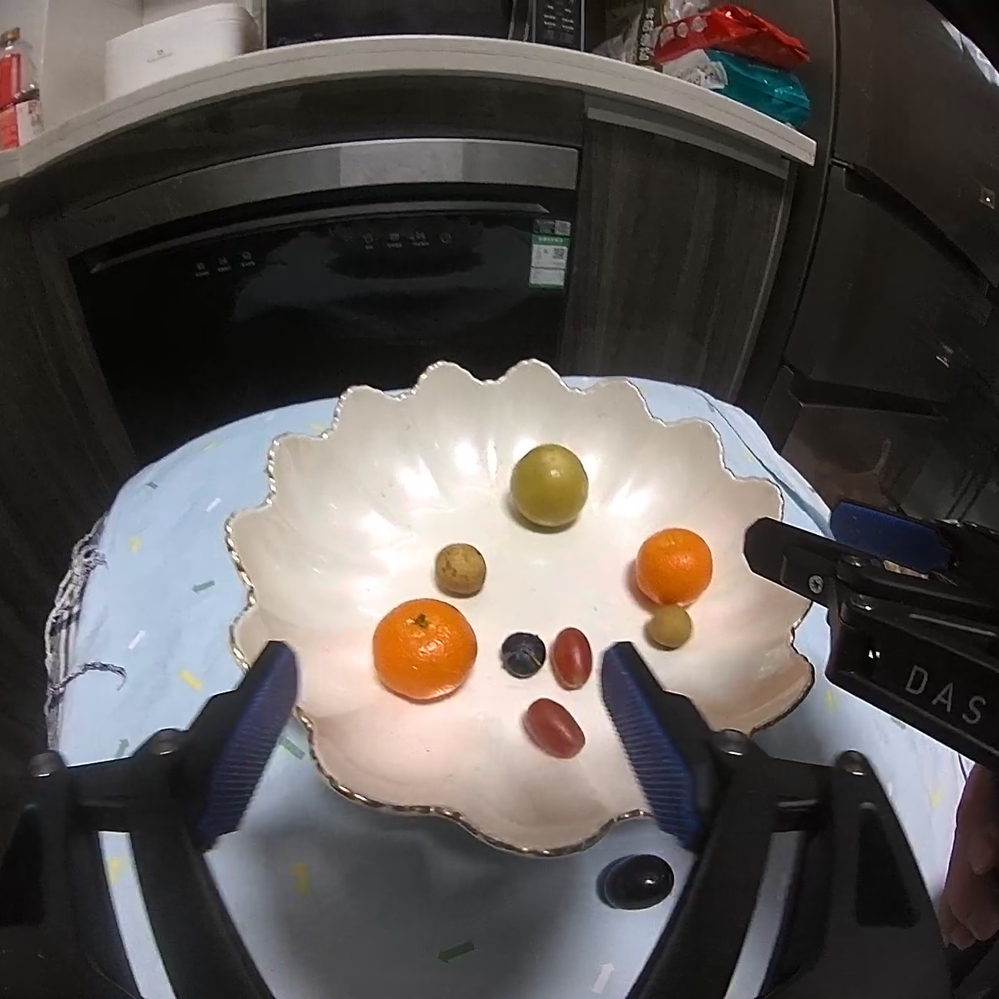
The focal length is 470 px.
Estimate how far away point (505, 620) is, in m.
0.238
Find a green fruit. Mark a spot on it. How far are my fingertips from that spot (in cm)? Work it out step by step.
Where the fingertips would meet: at (447, 645), depth ≈ 13.1 cm
Green fruit: at (547, 485), depth ≈ 25.9 cm
Forward = object depth − fingertip depth = 25.9 − 13.1 = 12.8 cm
Right of the fingertips ≈ 5.6 cm
Down from the fingertips ≈ -5.6 cm
Straight-line distance = √(forward² + right² + down²) = √(12.8² + 5.6² + (-5.6)²) = 15.1 cm
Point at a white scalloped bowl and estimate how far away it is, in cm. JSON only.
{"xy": [378, 462], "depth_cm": 28.0}
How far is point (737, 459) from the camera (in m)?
0.339
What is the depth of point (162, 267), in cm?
39.2
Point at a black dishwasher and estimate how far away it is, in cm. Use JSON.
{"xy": [332, 308], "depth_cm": 47.9}
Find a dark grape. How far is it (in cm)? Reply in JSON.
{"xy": [522, 654], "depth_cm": 21.0}
